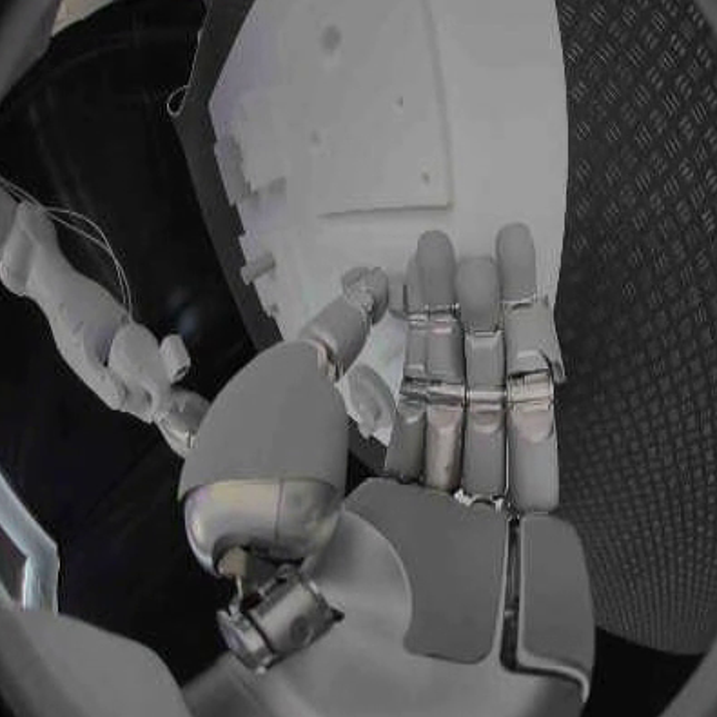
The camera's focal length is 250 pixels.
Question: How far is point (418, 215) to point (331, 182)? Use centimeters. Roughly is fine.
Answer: 6

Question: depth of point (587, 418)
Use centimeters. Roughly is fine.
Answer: 10

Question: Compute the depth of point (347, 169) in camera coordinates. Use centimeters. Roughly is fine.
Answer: 13

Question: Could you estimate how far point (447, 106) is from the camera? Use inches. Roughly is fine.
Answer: 3

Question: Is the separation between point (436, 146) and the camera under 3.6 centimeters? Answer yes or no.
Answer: no

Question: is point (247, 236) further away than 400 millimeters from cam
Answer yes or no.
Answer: no

